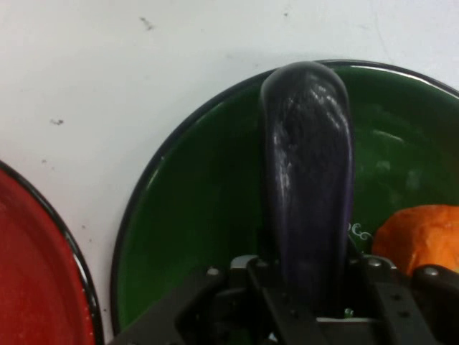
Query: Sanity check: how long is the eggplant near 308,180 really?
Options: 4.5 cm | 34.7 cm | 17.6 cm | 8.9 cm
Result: 8.9 cm
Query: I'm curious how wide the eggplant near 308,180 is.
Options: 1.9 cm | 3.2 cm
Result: 3.2 cm
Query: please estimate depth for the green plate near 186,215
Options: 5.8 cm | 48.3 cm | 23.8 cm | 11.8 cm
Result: 23.8 cm
